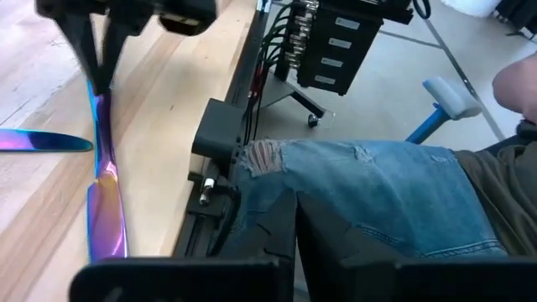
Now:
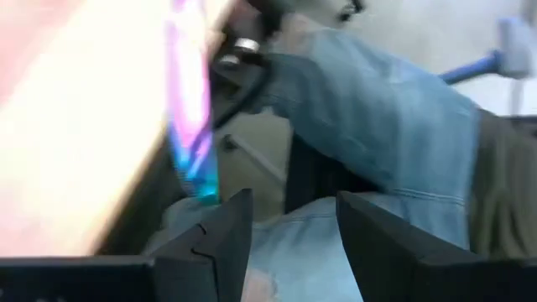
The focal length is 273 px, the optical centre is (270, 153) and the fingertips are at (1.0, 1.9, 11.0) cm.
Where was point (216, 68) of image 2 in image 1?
[196, 207]
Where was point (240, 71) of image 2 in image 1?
[212, 205]
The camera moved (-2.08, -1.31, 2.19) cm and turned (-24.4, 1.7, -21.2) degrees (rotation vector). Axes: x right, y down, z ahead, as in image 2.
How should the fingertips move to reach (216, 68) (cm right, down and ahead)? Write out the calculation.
Same point in image 1: (196, 207)
Lens distortion: small
With the camera's turn undone = (196, 207) rotated by (24.4, -1.7, 21.2) degrees = (192, 58)
Disparity in x = 192 - 216 = -24 px
Pixels from centre = 192 - 270 = -78 px
Depth = (focal length * move right - pixels from centre * move ahead) / disparity = (273 * (-2.08) - (-78) * 2.19) / (-24) = (-567.84 - (-170.82)) / (-24) = -397.02 / (-24) = 16.5 cm
Right of the camera = (x - centre x) * depth / focal length = (216 - 270) * 16.5 / 273 = -3.3 cm
Down from the camera = (y - centre y) * depth / focal length = (68 - 153) * 16.5 / 273 = -5.1 cm
Offset = (right, down, depth) - fingertips = (-3.3, -5.1, 16.5) - (1.0, 1.9, 11.0) = (-4.3, -7.0, 5.5) cm
If I closed now, would that point be between the fingertips? no
